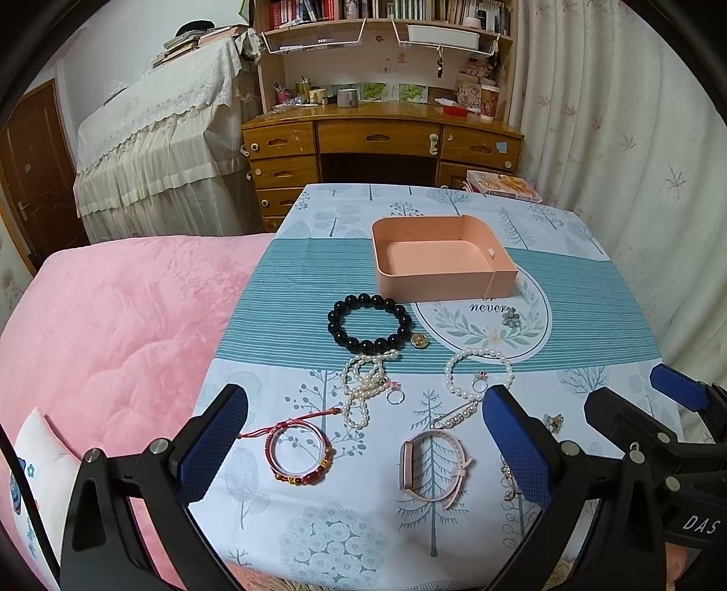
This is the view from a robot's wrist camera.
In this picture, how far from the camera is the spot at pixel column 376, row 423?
245 mm
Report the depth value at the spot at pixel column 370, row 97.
1215 mm
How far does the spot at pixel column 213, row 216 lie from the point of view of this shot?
1181 mm
